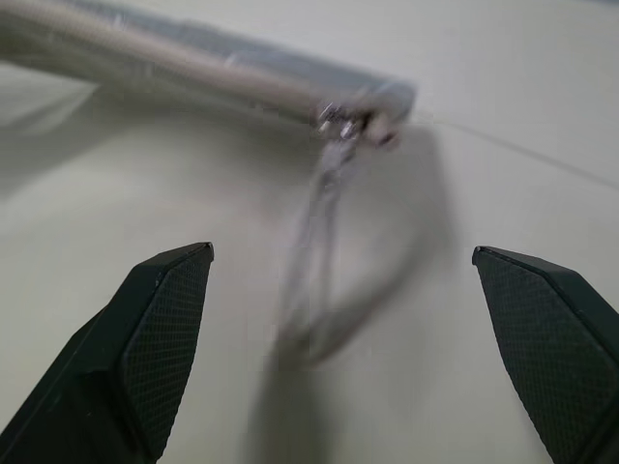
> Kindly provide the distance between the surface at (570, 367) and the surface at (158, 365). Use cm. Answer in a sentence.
A straight line from the surface at (570, 367) to the surface at (158, 365) would be 7.1 cm long.
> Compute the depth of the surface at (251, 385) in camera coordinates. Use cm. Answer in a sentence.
The surface at (251, 385) lies at roughly 10.4 cm from the camera.
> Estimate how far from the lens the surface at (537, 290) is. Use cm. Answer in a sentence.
The surface at (537, 290) appears at a camera distance of 7.4 cm.
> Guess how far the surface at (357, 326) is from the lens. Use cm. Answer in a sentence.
In this image, the depth of the surface at (357, 326) is roughly 11.6 cm.
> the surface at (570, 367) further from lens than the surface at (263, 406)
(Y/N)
N
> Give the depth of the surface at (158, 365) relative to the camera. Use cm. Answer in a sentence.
Along the camera's viewing axis, the surface at (158, 365) is 6.8 cm out.
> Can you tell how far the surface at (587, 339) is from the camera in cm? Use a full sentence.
The distance from the camera to the surface at (587, 339) comes out to 6.1 cm.
